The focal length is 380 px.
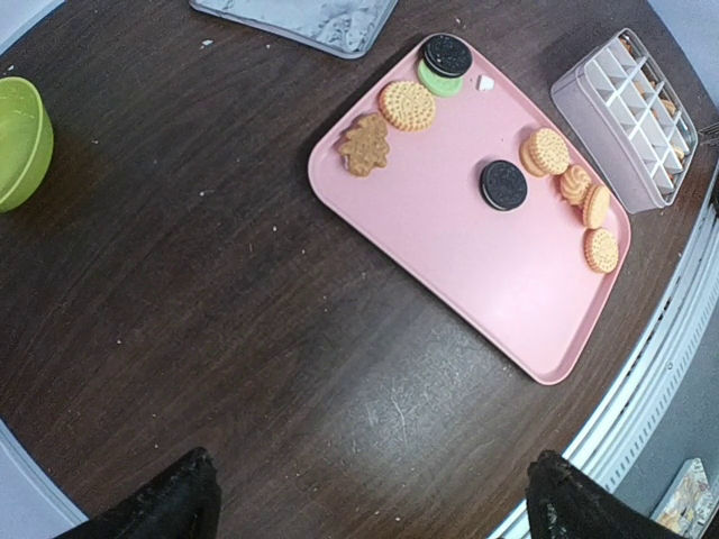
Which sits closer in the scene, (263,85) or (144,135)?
(144,135)

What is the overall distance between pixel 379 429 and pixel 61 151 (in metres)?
0.355

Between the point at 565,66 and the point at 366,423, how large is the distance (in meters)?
0.446

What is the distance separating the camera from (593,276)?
0.349m

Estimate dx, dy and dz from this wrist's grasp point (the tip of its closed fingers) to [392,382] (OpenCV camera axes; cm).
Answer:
(1.7, 2.8, 20.0)

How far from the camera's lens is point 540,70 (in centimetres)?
35.1

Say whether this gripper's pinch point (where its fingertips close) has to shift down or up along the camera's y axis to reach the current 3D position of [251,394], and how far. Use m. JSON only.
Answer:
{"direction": "down", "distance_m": 0.032}

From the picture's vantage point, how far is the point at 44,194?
0.227m

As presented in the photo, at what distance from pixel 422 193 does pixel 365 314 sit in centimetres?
10.9

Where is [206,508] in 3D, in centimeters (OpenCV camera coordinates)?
(-4.6, 6.4, 8.6)

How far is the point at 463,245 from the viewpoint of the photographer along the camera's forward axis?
1.017 ft

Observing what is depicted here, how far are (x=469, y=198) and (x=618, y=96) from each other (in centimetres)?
22.3

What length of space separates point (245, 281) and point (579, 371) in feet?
1.085

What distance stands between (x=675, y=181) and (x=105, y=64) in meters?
0.617

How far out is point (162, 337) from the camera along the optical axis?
251 millimetres

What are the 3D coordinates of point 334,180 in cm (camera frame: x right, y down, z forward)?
(-2.7, -7.8, 28.4)

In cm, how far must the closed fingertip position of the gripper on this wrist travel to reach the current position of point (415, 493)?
24.4

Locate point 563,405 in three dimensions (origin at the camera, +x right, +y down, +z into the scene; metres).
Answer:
(0.197, 0.127, 0.337)

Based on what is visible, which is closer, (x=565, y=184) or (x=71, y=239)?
(x=71, y=239)

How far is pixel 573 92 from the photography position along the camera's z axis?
32.0cm

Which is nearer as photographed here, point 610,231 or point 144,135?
point 144,135

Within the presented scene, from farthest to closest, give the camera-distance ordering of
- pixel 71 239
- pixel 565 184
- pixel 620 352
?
pixel 620 352, pixel 565 184, pixel 71 239

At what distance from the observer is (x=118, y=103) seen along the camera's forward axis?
0.245m

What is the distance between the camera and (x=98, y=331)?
0.780ft

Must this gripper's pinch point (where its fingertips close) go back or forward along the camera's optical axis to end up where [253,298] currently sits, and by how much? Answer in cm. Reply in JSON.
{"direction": "forward", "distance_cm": 17.7}

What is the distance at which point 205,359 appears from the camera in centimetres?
25.9

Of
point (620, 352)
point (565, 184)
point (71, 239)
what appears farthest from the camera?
point (620, 352)
